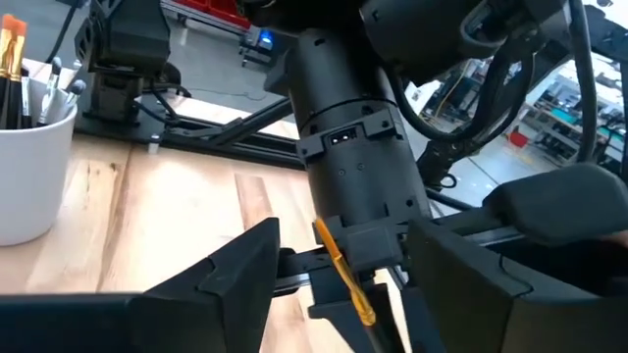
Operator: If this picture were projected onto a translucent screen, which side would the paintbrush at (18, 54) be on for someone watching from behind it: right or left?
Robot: Right.
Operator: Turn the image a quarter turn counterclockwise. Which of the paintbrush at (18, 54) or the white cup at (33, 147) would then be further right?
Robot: The white cup.
